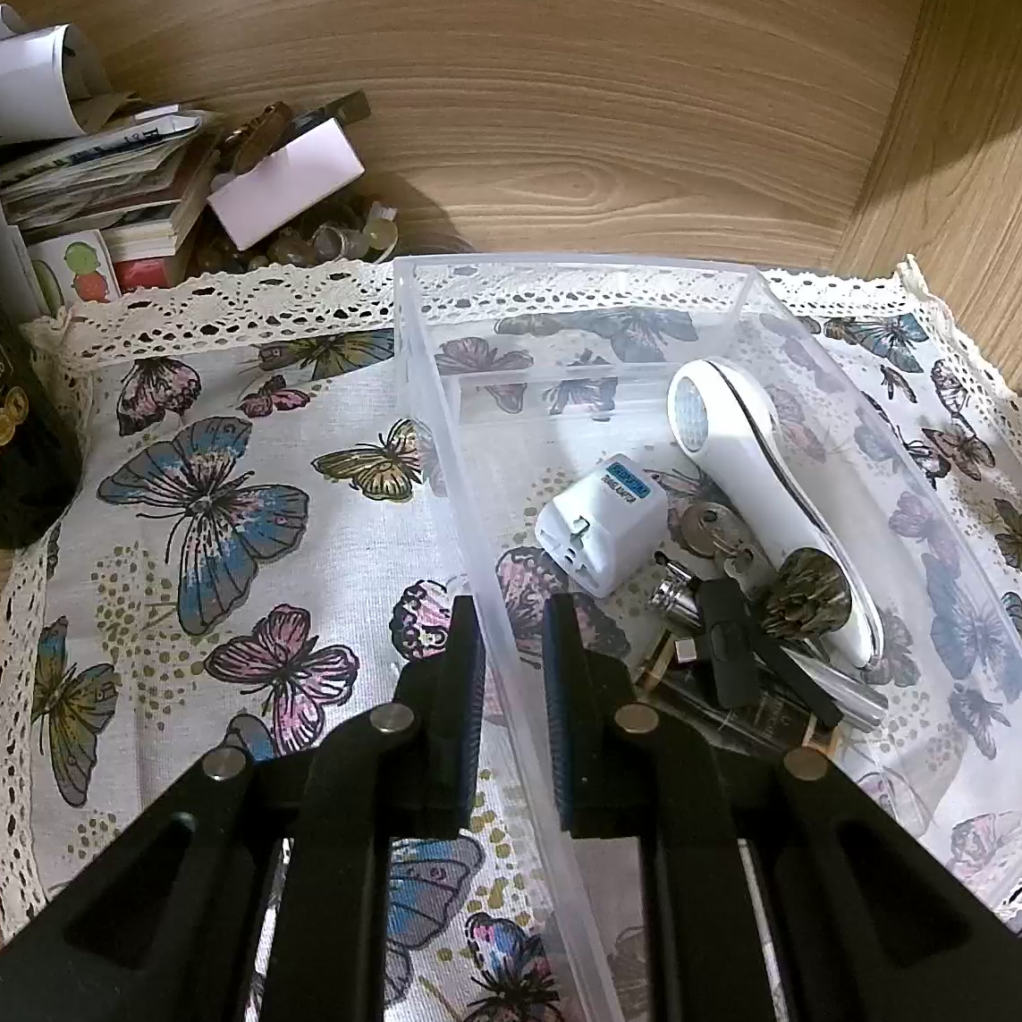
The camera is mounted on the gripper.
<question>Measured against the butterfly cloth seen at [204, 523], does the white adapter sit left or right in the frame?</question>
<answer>right</answer>
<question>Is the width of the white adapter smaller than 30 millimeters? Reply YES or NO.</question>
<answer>NO</answer>
